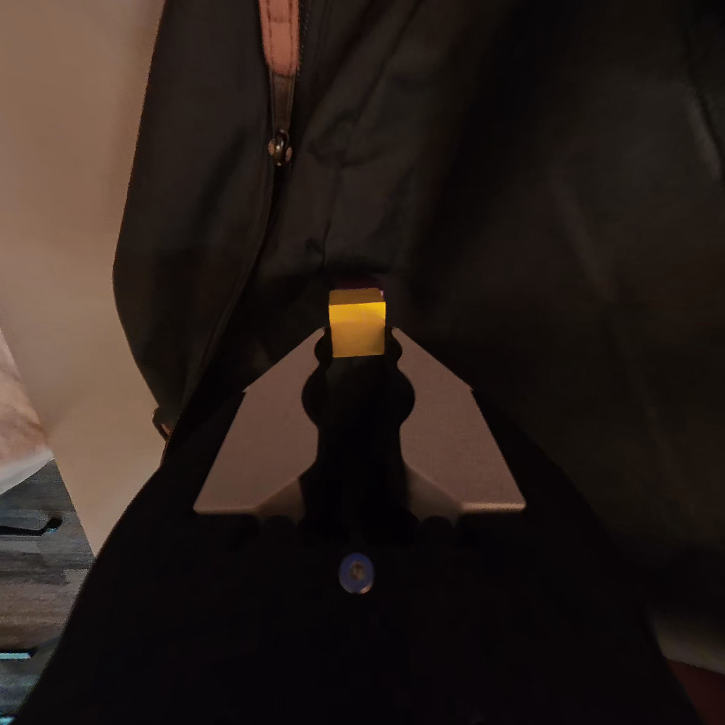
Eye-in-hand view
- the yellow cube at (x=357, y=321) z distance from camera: 13.2 centimetres.
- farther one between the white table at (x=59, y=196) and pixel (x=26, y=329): Pixel (x=26, y=329).
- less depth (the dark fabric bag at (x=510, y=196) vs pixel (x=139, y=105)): The dark fabric bag at (x=510, y=196).
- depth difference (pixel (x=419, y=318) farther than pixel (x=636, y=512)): 5.5 centimetres.
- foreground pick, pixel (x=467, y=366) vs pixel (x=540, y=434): Pixel (x=540, y=434).
